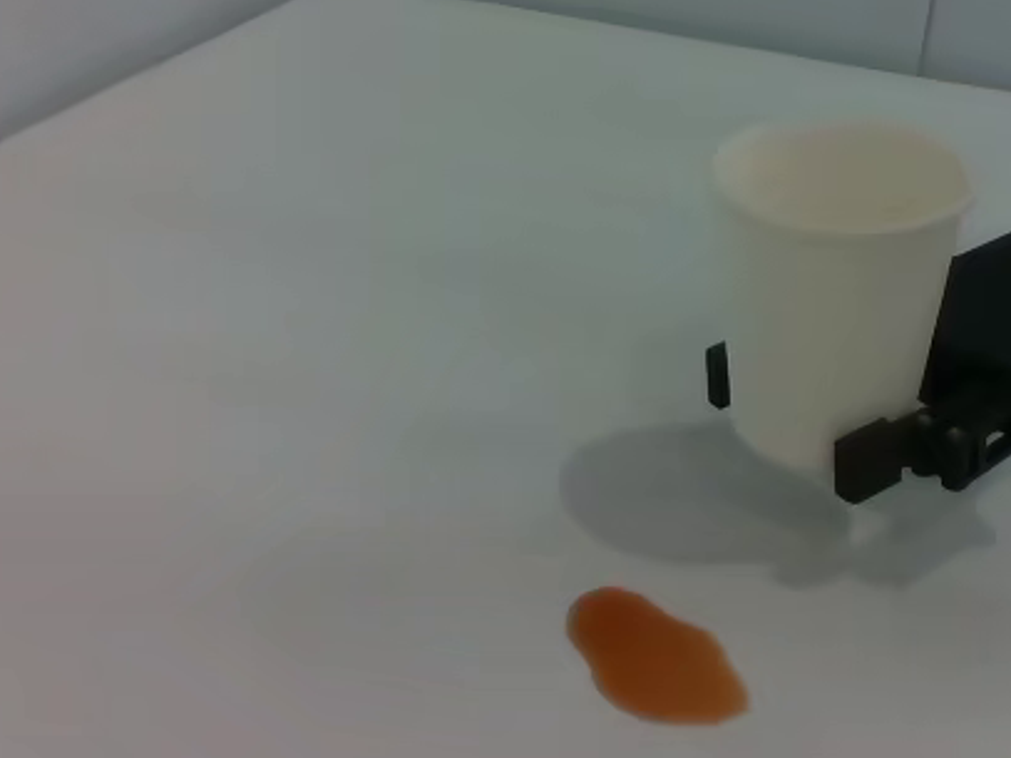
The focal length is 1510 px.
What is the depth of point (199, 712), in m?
0.359
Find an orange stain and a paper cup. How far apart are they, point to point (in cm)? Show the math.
Orange stain: at (657, 654), depth ≈ 39.8 cm
Paper cup: at (838, 287), depth ≈ 40.5 cm
Gap in the image plane ≈ 10.8 cm
Depth gap = 40.5 - 39.8 = 0.7 cm
Distance = sqrt(gap in the image plane^2 + depth gap^2) = sqrt(10.8^2 + 0.7^2) = 10.8 cm
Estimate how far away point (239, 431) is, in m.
0.470
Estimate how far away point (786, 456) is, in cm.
44.2
